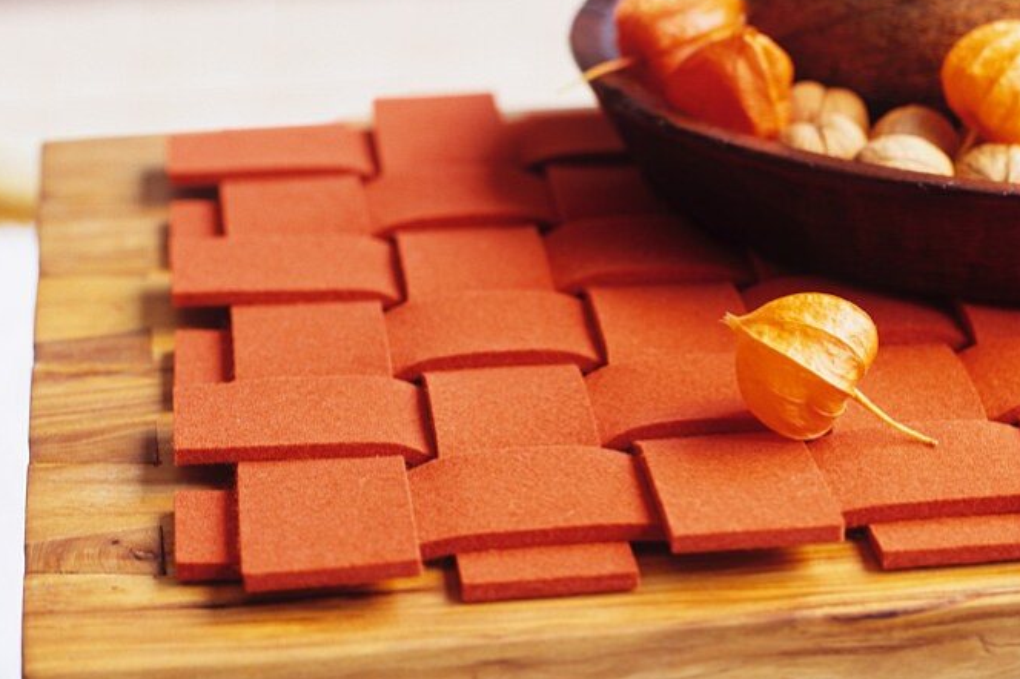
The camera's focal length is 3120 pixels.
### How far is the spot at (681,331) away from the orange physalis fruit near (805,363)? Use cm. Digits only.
9.2

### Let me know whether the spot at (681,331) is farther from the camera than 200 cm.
Nope

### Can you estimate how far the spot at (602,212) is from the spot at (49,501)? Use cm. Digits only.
24.3

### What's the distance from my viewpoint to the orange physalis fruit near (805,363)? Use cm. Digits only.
85.9

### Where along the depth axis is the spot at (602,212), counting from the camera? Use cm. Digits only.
103.0

